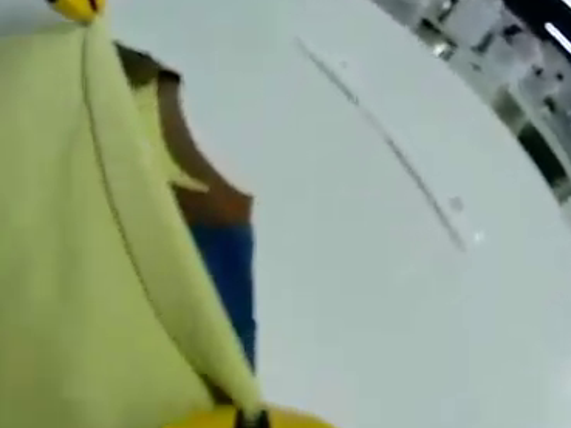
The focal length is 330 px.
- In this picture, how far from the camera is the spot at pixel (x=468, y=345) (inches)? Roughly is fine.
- 7 inches
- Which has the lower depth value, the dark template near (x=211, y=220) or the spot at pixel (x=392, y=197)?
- the dark template near (x=211, y=220)
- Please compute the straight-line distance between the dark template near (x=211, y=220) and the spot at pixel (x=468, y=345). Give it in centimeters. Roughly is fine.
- 19 centimeters
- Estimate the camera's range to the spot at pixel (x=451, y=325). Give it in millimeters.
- 191 millimeters
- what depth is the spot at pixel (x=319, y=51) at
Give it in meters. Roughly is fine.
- 0.36 meters
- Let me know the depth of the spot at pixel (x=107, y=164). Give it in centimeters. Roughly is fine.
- 14 centimeters
